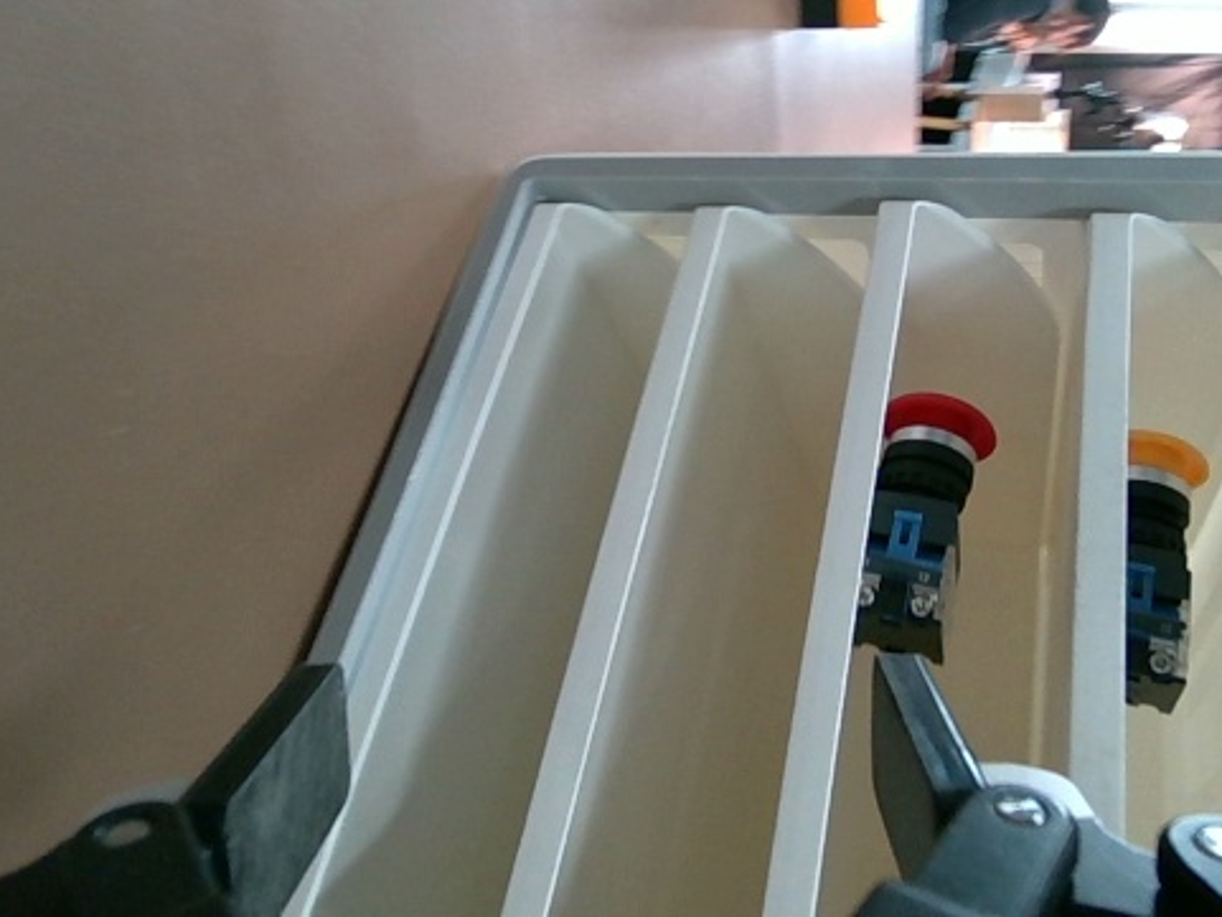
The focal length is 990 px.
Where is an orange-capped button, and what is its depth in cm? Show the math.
Pixel: (1159, 549)
Endpoints: (1164, 712), (1168, 433)
Size in pixels = √((1168 - 1164)² + (712 - 433)²) = 279 px
Physical size ≈ 8.6 cm
Distance = focal length × physical size / size in pixels = 990 × 8.6 / 279 = 30.5 cm
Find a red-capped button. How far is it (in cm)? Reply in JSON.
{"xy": [923, 524], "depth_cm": 29.0}
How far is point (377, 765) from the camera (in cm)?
29.4
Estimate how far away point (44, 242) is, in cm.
20.7
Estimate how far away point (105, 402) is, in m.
0.224
